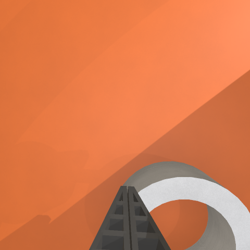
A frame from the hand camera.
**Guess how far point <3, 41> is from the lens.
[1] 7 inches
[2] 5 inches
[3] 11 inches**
[1] 7 inches

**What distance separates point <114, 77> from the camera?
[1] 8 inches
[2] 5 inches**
[1] 8 inches

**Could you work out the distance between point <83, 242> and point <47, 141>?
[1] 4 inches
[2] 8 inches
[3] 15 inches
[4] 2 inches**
[1] 4 inches

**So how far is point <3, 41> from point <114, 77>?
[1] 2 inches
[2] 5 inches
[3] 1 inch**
[2] 5 inches

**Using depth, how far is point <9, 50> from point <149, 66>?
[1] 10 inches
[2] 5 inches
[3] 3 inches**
[2] 5 inches

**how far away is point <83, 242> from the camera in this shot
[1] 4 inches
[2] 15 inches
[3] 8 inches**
[3] 8 inches

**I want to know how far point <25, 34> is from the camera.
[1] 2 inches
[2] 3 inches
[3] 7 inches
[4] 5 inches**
[3] 7 inches

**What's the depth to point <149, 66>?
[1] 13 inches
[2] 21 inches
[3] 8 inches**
[3] 8 inches

